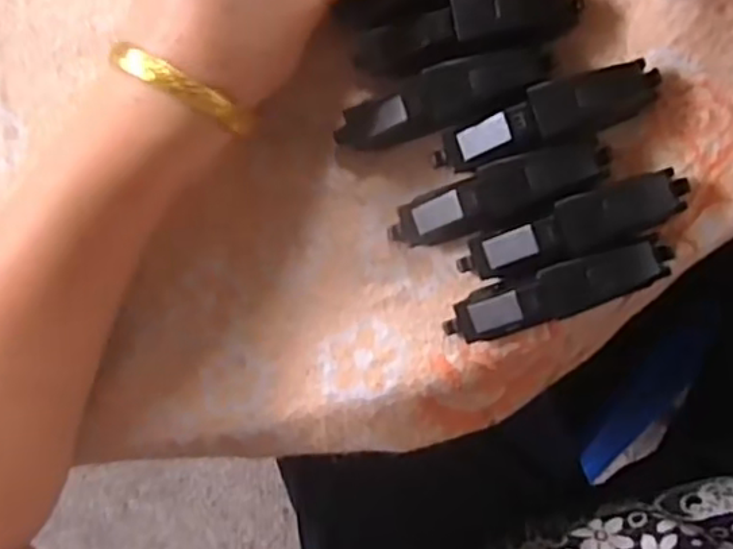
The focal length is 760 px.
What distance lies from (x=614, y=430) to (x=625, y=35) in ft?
1.796

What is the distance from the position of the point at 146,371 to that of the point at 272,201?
84mm

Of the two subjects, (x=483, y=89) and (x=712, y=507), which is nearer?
(x=483, y=89)

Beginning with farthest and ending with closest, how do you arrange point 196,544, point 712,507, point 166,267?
point 196,544 → point 712,507 → point 166,267

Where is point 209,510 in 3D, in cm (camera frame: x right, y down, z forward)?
(-22.1, 33.3, 107.5)

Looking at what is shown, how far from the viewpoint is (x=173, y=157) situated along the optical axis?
0.815ft

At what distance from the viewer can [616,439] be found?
734 mm

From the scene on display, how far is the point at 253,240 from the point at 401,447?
10.3cm

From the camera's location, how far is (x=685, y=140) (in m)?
0.277

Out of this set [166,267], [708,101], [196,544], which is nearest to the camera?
[708,101]

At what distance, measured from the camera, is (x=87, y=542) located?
3.613 ft

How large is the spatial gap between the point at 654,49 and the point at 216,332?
196 mm

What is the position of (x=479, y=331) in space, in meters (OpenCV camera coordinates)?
(0.041, 0.021, 0.278)

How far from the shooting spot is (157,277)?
0.305m

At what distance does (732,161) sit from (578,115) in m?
0.061

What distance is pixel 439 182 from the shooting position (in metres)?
0.288

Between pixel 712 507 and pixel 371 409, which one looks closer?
pixel 371 409

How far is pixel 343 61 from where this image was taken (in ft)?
0.962

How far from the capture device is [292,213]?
29.9 cm

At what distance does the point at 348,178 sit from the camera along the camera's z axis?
293 millimetres

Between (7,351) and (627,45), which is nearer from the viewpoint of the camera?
(7,351)

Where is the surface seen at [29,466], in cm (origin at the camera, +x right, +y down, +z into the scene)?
(-12.2, 6.9, 27.5)

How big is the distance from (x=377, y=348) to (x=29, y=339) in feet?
0.404
